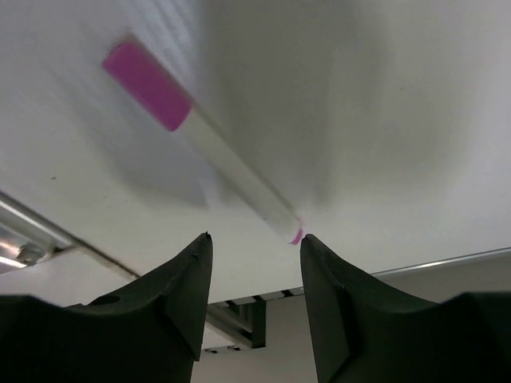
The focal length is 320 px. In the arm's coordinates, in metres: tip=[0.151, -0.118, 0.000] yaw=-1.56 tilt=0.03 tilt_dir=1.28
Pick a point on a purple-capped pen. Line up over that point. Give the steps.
Purple-capped pen: at (225, 165)
Where the gripper would land: (256, 208)
Gap right in the picture ≈ -0.014 m
Gap up in the picture ≈ 0.029 m
Picture right, in the arm's axes = (cos(yaw), sin(yaw)) = (cos(-1.56), sin(-1.56)) = (0.011, -1.000)
Picture up, in the arm's axes = (-sin(yaw), cos(yaw)) = (1.000, 0.011)
Move = gap right × picture right + gap up × picture up = -0.014 × (0.011, -1.000) + 0.029 × (1.000, 0.011) = (0.029, 0.014) m
New position = tip + move = (0.151, -0.118) + (0.029, 0.014) = (0.180, -0.104) m
Length of the move = √(0.029² + 0.014²) = 0.032 m
Lined up already (within 0.02 m)? 0.032 ≥ 0.02, so no
